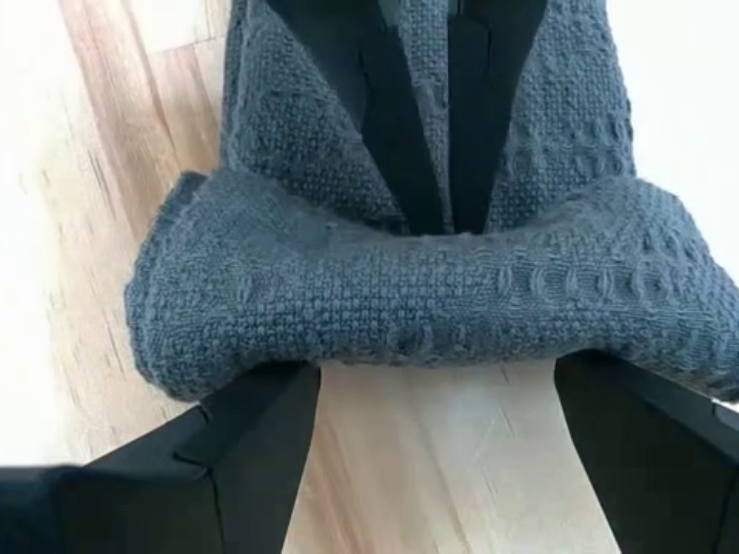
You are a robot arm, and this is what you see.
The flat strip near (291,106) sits 11.1 centimeters from the camera.
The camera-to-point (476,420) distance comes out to 12.7 centimeters.
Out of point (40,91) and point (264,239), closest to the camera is point (264,239).
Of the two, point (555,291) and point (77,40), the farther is point (77,40).
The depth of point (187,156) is 14.4 centimeters.
